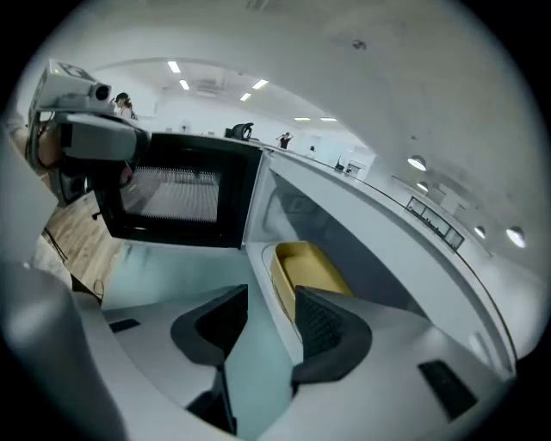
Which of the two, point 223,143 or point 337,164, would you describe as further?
point 337,164

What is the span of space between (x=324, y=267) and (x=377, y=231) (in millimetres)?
237

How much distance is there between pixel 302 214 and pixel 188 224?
11.51 inches

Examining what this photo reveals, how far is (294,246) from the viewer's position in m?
0.281

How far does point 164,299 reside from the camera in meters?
0.170

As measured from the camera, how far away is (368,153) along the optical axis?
4.240 metres

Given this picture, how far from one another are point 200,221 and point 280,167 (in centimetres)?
21.4

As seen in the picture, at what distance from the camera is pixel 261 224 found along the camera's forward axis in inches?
11.84

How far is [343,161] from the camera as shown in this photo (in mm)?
4883

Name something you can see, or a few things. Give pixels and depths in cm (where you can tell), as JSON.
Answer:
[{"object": "shallow oblong tub", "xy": [310, 269], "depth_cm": 28.2}, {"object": "open door", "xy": [176, 194]}]

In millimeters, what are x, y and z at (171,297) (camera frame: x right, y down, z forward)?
(-185, 137, 178)

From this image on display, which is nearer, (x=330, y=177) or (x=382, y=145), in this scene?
(x=330, y=177)

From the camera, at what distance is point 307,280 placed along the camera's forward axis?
0.257 m

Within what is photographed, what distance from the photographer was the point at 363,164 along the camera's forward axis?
14.644 ft

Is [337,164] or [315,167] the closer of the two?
[315,167]

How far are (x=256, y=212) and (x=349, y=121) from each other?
3870 millimetres

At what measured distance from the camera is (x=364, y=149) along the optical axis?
4.278 metres

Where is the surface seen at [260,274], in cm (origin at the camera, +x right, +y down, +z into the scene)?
(-2.9, 11.0, 25.9)
